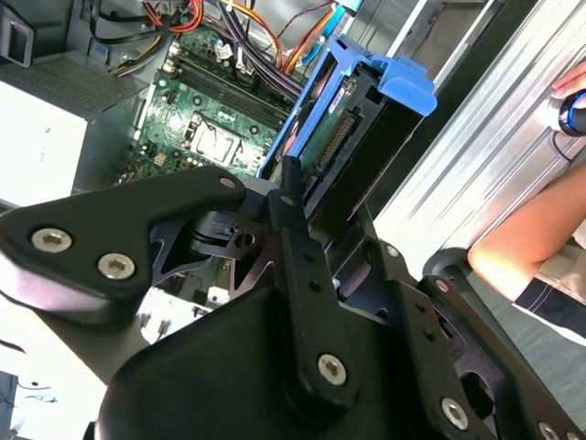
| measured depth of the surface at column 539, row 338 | 1902 millimetres |
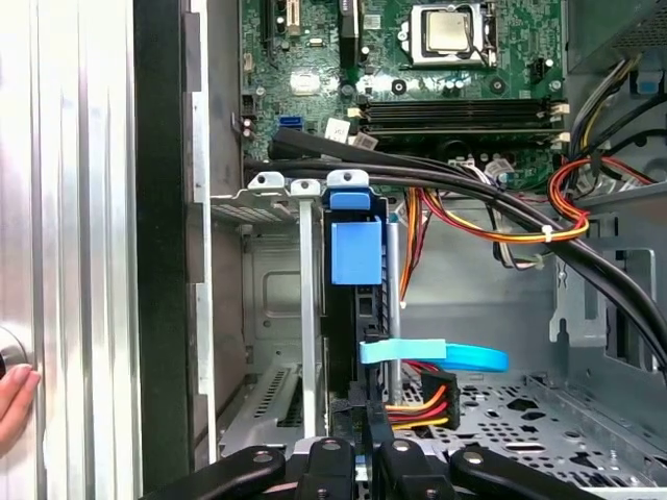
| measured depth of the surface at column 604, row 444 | 215 millimetres |
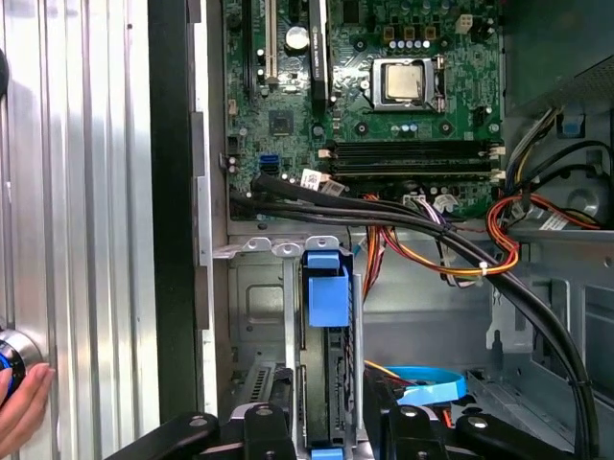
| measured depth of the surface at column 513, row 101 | 333 millimetres |
